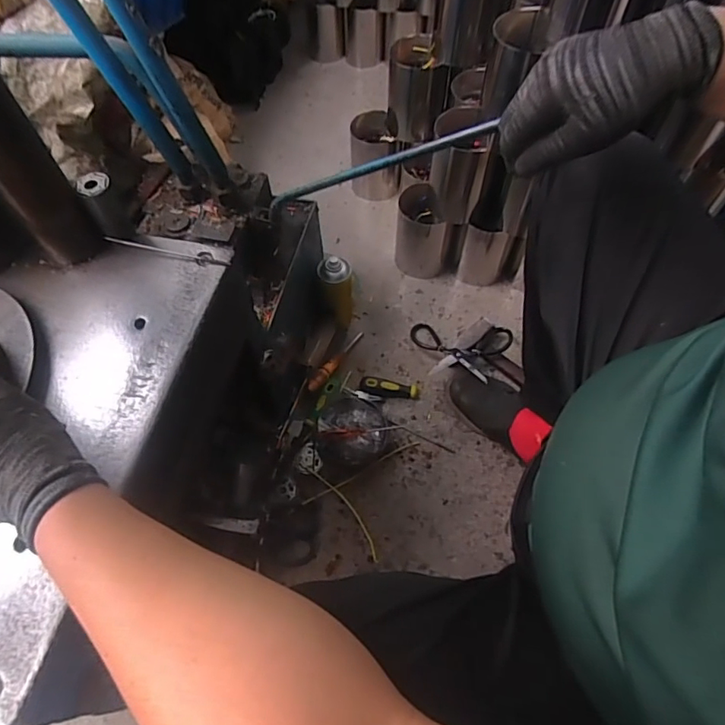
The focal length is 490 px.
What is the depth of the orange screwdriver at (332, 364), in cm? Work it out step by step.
Opposite edges: (359, 332), (310, 392)
Physical size across the view ≈ 14.9 cm
Apparent size = √((359 − 310)² + (392 − 332)²) = 77 px
Distance from the camera = focal length × physical size ÷ apparent size = 490 × 14.9 ÷ 77 = 94.8 cm
